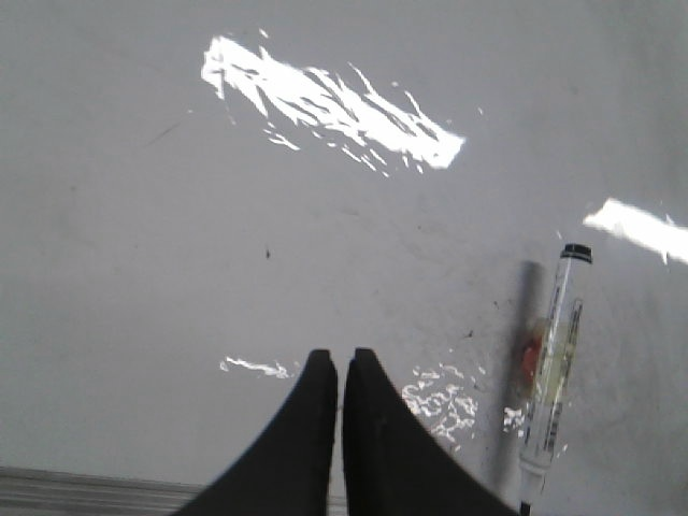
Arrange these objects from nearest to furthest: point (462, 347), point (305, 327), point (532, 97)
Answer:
point (305, 327)
point (462, 347)
point (532, 97)

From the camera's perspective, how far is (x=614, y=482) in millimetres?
314

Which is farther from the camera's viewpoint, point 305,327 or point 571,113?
point 571,113

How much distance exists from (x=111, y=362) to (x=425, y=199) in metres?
0.159

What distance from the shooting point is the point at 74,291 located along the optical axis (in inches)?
7.57

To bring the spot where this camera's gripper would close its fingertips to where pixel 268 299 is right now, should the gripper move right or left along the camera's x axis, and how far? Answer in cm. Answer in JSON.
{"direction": "left", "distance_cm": 3.2}

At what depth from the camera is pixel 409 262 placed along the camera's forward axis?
0.852 feet

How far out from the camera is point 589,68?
333 millimetres

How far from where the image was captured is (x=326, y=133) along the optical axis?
0.800 feet

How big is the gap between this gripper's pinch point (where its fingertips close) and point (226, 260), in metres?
0.115

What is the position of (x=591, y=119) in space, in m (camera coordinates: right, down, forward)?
(0.153, -0.072, 0.331)

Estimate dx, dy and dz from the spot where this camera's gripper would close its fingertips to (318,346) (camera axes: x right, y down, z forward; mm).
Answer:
(-11, 16, 118)

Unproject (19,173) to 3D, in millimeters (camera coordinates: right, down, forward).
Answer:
(-114, -22, 188)

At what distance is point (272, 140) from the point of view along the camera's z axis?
23.1 centimetres

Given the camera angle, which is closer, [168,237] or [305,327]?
[168,237]

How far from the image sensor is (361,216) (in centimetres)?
24.9

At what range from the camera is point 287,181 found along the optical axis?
0.233m

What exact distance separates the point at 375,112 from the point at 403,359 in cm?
12.0

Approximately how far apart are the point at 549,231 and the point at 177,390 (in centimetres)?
21.8

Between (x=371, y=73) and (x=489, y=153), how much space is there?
81 millimetres

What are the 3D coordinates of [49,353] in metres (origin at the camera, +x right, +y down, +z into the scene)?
(-0.103, 0.041, 0.188)

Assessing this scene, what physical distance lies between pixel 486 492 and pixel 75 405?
0.555ft

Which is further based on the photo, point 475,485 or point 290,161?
point 290,161

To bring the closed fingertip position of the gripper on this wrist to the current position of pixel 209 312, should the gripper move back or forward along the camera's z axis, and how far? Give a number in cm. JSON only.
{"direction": "forward", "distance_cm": 9.7}

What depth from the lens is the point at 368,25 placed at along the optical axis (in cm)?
25.9

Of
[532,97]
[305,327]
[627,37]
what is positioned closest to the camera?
[305,327]

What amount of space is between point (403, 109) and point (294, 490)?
224 millimetres
